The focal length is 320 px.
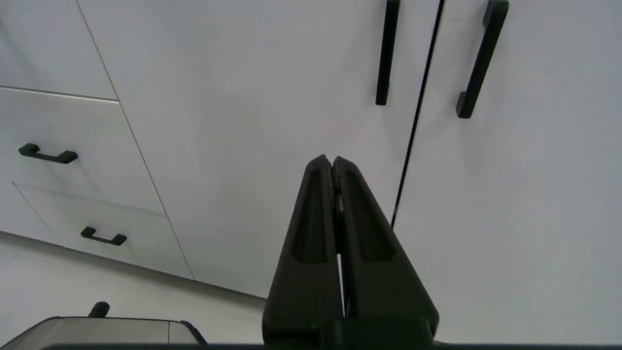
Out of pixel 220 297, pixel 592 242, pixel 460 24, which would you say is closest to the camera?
pixel 460 24

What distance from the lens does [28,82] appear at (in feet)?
1.524

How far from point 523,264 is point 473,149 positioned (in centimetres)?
20.0

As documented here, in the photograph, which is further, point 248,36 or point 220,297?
point 220,297

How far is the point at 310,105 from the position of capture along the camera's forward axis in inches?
14.50

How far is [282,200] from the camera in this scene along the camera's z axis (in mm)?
477

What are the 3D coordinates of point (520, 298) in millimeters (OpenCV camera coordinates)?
(304, 177, 462)

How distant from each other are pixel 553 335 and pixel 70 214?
0.925 metres

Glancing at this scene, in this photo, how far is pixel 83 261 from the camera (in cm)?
87.0

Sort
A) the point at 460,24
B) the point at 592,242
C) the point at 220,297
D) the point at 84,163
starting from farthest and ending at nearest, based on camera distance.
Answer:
the point at 220,297 → the point at 84,163 → the point at 592,242 → the point at 460,24

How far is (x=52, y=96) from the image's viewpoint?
467mm

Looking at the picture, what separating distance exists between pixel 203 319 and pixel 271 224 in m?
0.387

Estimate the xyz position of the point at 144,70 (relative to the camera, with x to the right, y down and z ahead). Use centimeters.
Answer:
(-20.8, -13.4, 39.5)

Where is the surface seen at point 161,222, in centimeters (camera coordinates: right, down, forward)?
(-28.0, 8.4, 59.7)

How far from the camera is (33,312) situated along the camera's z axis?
77.2 cm

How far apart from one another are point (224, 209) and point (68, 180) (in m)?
0.326

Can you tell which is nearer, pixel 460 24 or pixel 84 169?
pixel 460 24

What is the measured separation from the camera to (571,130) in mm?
305

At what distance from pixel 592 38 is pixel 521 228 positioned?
22.0 cm

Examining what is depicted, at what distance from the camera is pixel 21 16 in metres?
0.396

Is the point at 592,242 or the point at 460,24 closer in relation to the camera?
the point at 460,24

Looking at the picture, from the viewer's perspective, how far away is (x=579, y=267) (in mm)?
405

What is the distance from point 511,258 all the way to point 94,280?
935mm
